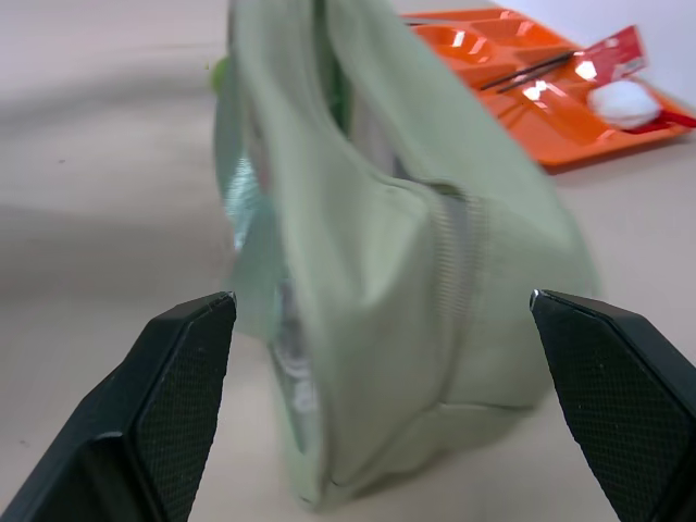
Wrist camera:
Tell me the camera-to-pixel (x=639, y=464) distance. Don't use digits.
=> sixty-seven millimetres
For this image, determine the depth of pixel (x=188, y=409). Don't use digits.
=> seventy-two millimetres
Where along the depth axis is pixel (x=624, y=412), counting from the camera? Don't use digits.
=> seventy millimetres
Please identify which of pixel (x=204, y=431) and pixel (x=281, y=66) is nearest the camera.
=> pixel (x=204, y=431)
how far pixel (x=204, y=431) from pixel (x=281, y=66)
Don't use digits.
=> one hundred forty-nine millimetres
